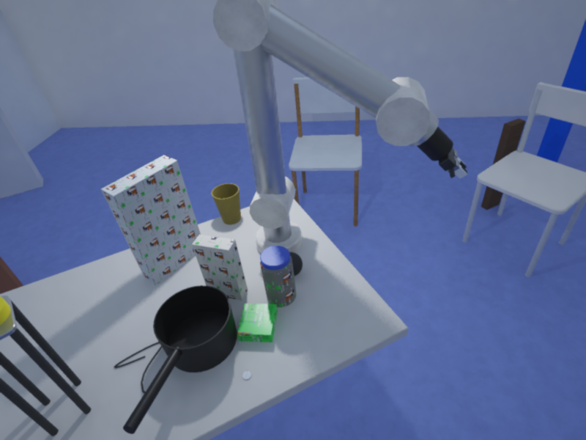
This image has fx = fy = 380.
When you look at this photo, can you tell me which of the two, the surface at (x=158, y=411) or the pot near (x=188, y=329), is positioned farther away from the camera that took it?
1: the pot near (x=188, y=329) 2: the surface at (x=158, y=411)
1
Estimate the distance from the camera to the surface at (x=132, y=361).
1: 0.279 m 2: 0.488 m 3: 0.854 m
3
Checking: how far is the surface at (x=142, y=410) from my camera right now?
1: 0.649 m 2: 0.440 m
1
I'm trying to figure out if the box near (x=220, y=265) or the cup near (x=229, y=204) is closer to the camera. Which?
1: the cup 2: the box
2
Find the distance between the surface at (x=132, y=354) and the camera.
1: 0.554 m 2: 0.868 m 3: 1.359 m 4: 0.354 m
2
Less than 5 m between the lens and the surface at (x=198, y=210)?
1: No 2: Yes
2
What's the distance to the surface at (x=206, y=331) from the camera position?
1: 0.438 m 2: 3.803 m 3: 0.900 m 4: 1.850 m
3
